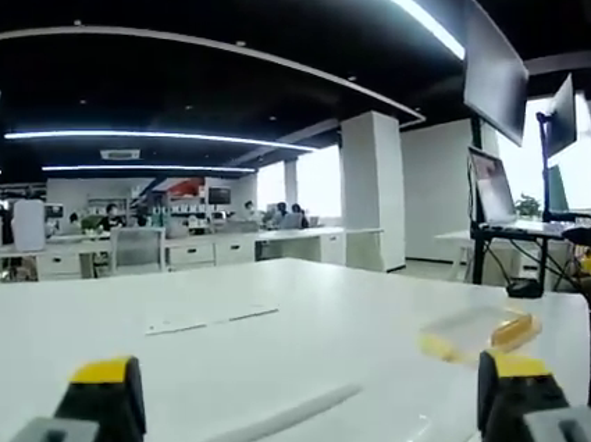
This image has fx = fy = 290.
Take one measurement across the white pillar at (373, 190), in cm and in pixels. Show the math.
True size ≈ 102.2 cm
Edges: (344, 192), (403, 189)
Size in the image = √((403 - 344)² + (192 - 189)²) = 59 px
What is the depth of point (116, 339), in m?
0.400
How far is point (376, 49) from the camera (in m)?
2.860
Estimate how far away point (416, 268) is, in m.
4.555
